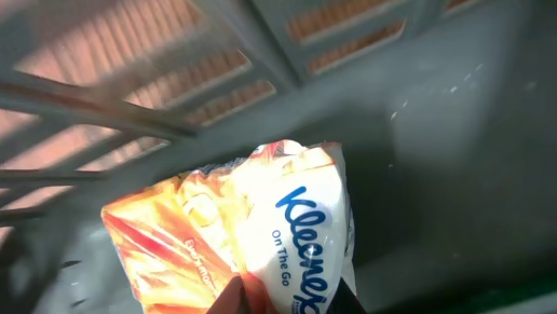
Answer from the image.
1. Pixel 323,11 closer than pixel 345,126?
Yes.
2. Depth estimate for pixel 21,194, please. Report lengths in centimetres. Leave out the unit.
10.1
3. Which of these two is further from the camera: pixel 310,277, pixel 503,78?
pixel 503,78
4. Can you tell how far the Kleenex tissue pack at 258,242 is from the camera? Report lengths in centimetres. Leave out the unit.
8.0
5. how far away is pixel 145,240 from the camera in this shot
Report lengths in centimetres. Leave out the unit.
9.5
